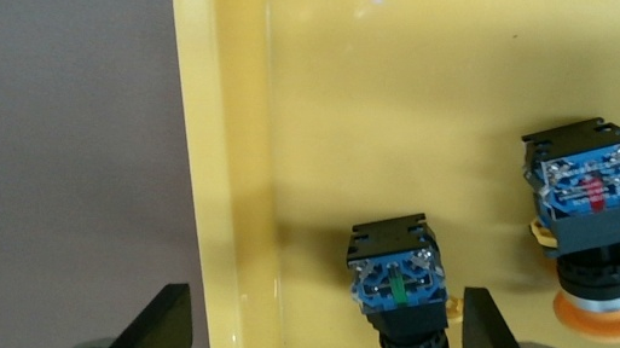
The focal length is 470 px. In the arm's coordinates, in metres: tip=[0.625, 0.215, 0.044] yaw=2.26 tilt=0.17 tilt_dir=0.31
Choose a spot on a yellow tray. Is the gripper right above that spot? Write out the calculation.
Yellow tray: at (215, 139)
Where the gripper would land: (342, 234)
Error right in the picture ≈ -0.042 m
Error up in the picture ≈ 0.053 m
Picture right, in the arm's axes = (cos(yaw), sin(yaw)) = (cos(2.26), sin(2.26)) = (-0.636, 0.772)
Picture up, in the arm's axes = (-sin(yaw), cos(yaw)) = (-0.772, -0.636)
Move = error right * picture right + error up * picture up = -0.042 * (-0.636, 0.772) + 0.053 * (-0.772, -0.636) = (-0.014, -0.066) m
Goal = tip + move = (0.625, 0.215) + (-0.014, -0.066) = (0.611, 0.149) m
Distance to move = sqrt((-0.014)^2 + (-0.066)^2) = 0.067 m
Lined up (within 0.02 m)? 0.067 >= 0.02, so no
